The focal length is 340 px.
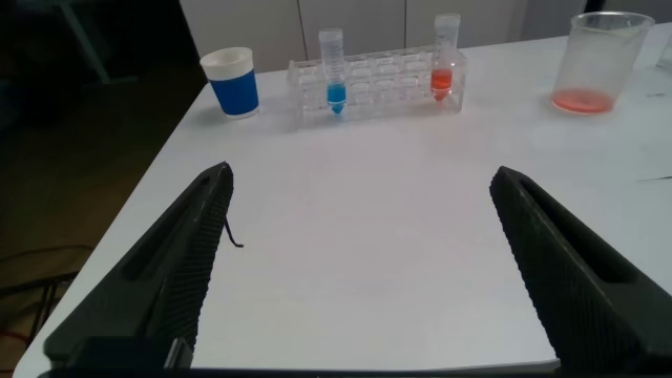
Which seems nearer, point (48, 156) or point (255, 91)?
point (255, 91)

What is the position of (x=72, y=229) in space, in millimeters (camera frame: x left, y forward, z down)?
(1222, 1602, 198)

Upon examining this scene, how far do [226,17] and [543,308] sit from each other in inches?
52.68

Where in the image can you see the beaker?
(599, 63)

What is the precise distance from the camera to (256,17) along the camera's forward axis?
122.0cm

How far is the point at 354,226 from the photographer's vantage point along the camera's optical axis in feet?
1.100

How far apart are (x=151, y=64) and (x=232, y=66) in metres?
3.361

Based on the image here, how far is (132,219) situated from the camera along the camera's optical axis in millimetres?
382

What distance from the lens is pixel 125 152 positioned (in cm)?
208.8

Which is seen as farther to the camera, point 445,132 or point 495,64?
point 495,64

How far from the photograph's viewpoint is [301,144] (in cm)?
45.8

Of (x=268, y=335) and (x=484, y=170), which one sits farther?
(x=484, y=170)

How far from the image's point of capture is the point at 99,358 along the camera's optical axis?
5.8 cm

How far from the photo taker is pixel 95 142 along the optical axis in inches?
88.13

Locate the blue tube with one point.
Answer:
(335,71)

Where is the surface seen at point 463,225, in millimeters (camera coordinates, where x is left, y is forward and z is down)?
(-127, 320, 35)

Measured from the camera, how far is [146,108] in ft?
8.314

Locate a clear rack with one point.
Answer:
(379, 89)

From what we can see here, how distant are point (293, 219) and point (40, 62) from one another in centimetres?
323.1

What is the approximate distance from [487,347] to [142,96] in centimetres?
308.0
